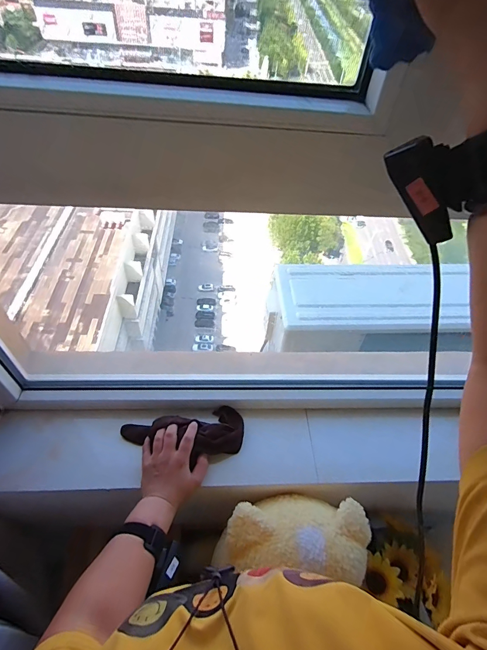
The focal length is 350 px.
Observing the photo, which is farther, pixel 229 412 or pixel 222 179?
pixel 229 412

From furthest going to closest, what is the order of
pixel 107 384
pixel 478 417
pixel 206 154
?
pixel 107 384 > pixel 206 154 > pixel 478 417

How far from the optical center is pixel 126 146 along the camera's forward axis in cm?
32.1

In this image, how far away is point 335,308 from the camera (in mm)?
946

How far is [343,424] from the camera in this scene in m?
0.730

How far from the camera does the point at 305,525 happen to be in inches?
21.42

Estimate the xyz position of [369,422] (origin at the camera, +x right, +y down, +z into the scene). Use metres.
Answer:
(0.251, 0.195, 0.709)

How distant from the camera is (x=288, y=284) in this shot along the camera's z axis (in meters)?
0.996

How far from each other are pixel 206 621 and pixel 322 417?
50.2cm

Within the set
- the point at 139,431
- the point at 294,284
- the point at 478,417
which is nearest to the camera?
the point at 478,417

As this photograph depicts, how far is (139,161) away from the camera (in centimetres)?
33.1

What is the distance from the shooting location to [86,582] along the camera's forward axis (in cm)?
40.2

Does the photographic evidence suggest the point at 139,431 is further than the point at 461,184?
Yes

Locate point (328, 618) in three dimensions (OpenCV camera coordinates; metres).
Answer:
(0.054, 0.187, 0.226)

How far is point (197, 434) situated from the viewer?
1.993 feet

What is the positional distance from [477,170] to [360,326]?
0.730m

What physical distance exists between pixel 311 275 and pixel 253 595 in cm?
86.3

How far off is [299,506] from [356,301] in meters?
0.560

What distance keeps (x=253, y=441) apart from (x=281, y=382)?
14.7cm

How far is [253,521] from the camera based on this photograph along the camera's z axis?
1.787 feet

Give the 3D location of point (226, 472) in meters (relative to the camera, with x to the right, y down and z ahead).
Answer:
(-0.036, 0.305, 0.730)

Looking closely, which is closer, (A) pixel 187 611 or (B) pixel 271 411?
(A) pixel 187 611

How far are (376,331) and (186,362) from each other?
50.0 cm
